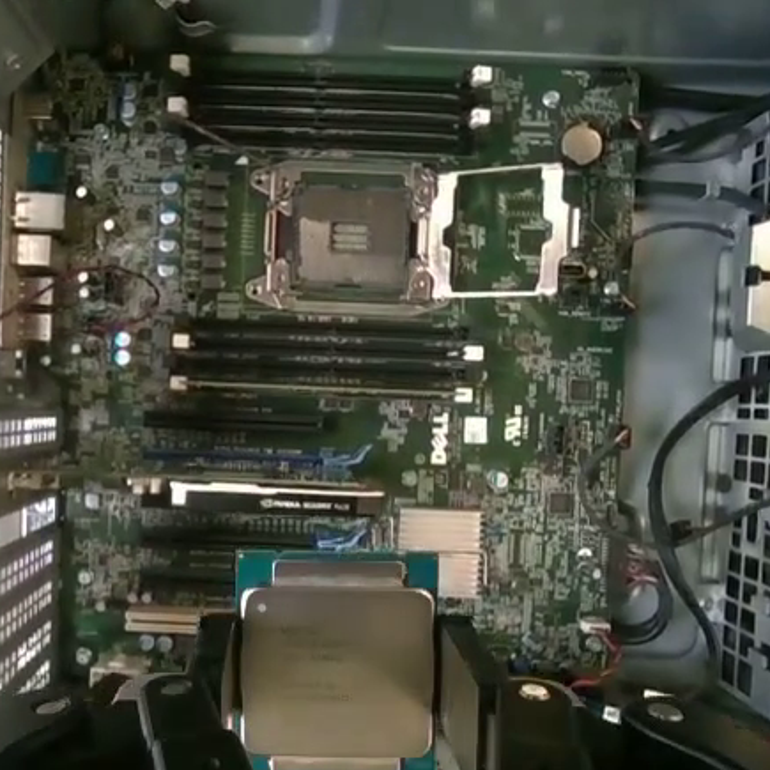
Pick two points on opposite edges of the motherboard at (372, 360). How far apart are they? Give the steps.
Physical span ≈ 29.3 cm
Endpoints: (52, 366), (622, 357)
Span in pixels = √((622 − 52)² + (366 − 357)²) = 570 px
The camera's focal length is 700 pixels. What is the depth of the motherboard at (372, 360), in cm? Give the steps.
Depth = focal length × physical span / span in pixels = 700 × 29.3 / 570 = 36.0 cm
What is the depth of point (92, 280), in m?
0.355
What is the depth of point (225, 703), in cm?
12.7
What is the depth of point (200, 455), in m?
0.360
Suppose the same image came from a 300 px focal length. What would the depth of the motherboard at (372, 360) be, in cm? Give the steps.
Depth = focal length × physical span / span in pixels = 300 × 29.3 / 570 = 15.4 cm
